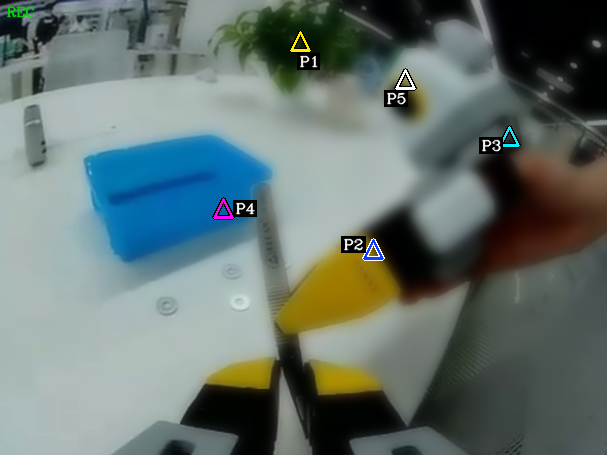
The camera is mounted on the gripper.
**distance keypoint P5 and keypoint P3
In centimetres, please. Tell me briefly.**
About 6.7 cm.

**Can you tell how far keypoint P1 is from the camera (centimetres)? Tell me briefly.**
Close to 54.4 cm.

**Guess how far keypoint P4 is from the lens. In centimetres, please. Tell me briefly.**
I'd estimate 26.8 cm.

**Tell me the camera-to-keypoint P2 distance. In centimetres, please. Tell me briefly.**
10.2 cm from the camera.

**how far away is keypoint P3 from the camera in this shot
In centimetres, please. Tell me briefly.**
Close to 10.7 cm.

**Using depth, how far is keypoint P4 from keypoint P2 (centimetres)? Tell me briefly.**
roughly 19.6 cm

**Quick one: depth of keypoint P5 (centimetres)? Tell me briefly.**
It's about 14.2 cm away.

